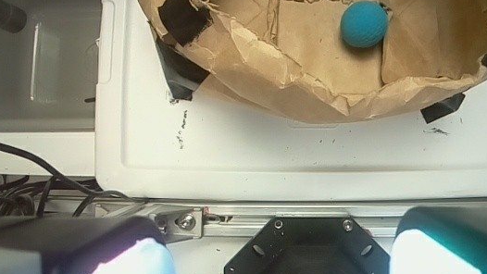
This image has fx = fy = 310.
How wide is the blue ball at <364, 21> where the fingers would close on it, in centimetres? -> ~3.8 centimetres
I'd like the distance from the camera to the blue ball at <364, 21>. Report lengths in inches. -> ~9.9 inches
